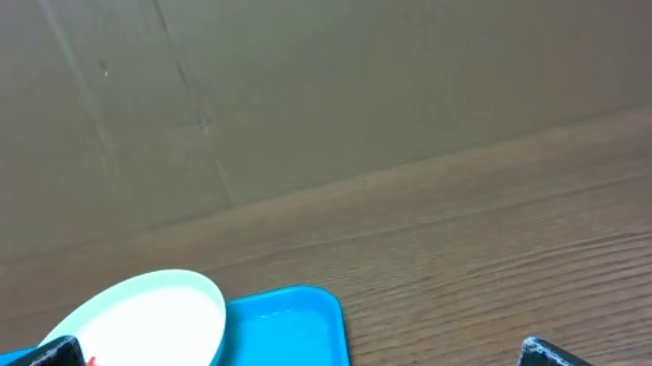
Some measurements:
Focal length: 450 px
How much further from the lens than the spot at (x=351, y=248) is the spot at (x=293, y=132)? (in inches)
~5.7 in
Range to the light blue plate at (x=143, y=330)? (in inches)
~16.0 in
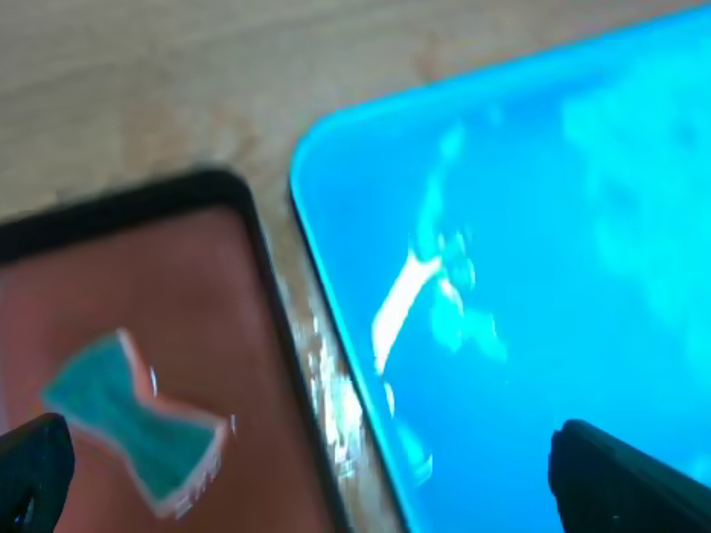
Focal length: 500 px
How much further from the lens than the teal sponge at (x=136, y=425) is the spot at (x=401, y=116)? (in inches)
~3.4 in
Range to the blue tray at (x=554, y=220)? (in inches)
~12.8 in
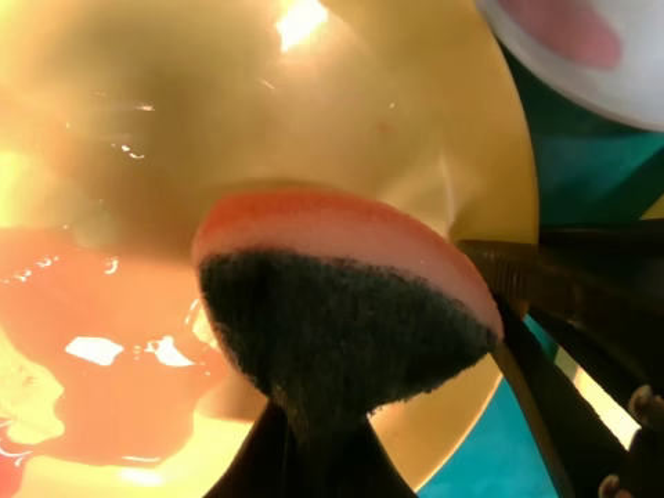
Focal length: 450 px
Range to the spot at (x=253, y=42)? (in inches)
~3.7 in
